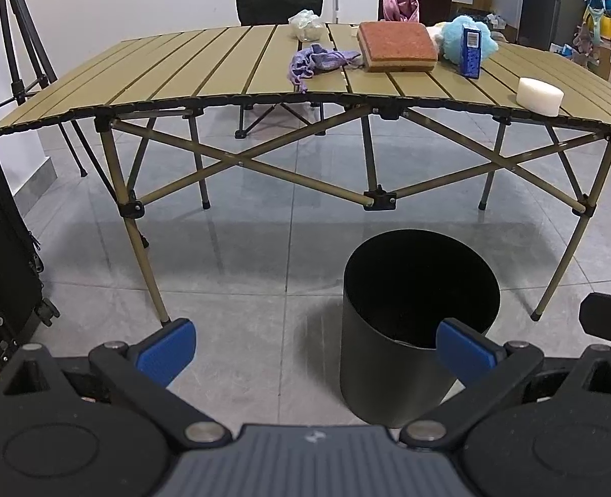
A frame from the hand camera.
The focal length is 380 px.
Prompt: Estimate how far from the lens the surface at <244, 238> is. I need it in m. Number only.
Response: 0.978

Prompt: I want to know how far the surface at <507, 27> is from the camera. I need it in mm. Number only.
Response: 2899

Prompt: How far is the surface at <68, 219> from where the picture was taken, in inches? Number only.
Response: 41.8

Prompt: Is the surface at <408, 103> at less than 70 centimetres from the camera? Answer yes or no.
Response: yes

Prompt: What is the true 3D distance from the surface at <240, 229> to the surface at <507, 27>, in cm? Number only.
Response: 359.9

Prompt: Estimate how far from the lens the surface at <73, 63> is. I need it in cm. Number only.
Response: 184.0

